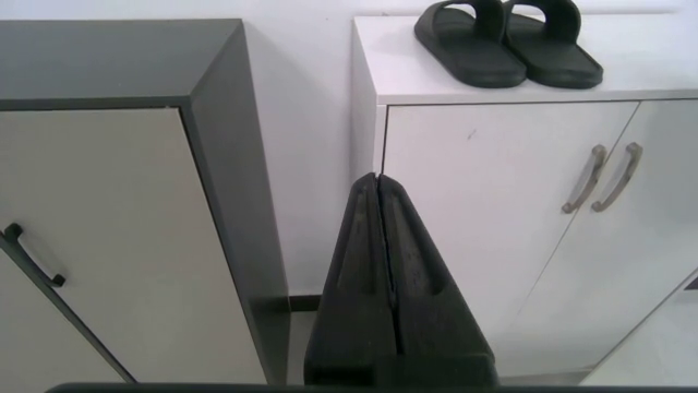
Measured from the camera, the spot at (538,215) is 464mm away.
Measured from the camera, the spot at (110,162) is 376mm away.
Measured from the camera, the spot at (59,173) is 382mm away.
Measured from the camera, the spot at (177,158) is 378mm away.
